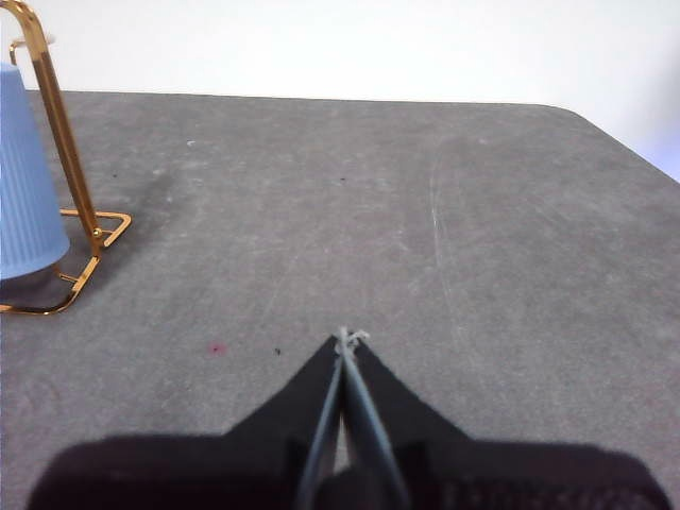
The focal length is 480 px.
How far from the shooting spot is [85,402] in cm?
25.0

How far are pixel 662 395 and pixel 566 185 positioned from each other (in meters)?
0.282

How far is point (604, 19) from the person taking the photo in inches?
26.85

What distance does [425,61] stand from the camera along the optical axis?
2.319 ft

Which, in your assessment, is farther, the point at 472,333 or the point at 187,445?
the point at 472,333

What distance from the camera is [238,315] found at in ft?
1.023

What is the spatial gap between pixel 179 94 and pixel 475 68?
0.439 meters

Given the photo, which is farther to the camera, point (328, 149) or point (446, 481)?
point (328, 149)

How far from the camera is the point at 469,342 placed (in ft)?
0.994

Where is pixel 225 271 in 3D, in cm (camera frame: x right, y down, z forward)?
(-8.9, 1.3, 35.0)

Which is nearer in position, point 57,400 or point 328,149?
point 57,400

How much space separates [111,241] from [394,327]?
226mm

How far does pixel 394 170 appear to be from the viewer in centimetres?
51.9

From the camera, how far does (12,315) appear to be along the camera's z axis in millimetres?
300

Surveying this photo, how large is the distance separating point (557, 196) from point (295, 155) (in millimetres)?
280

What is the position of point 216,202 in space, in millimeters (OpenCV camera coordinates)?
(-120, -47, 436)

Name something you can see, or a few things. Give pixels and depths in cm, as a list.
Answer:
- cup [23, 196]: 26.4 cm

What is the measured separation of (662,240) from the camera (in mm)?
422
